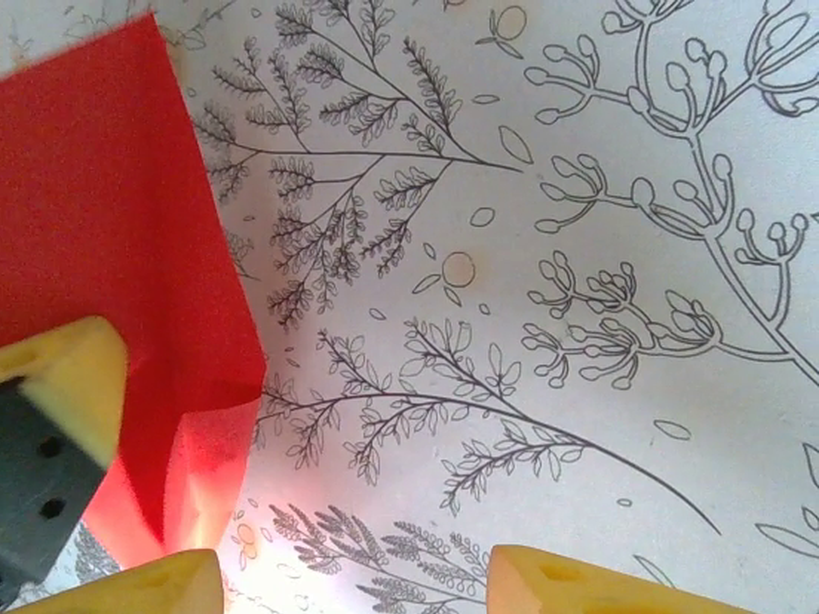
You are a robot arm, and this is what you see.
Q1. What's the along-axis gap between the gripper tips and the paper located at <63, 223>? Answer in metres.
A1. 0.085

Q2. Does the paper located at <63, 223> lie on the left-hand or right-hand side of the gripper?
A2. left

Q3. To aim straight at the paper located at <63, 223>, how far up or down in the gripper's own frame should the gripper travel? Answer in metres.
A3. up: 0.039

